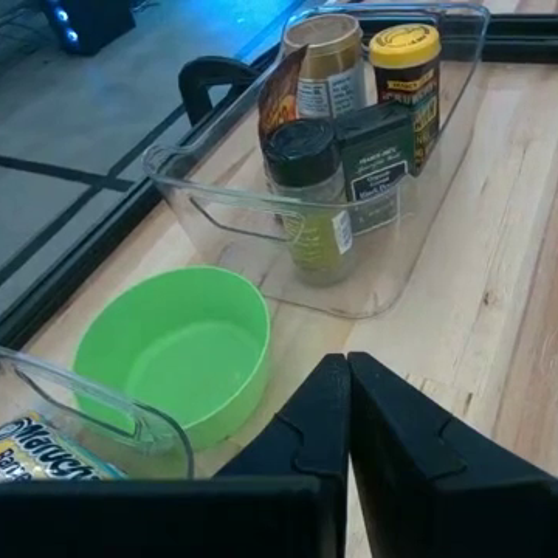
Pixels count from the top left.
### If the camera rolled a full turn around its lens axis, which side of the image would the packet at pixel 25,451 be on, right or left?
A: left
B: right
A: left

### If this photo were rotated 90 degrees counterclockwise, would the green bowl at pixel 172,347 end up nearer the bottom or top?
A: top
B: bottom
B: bottom

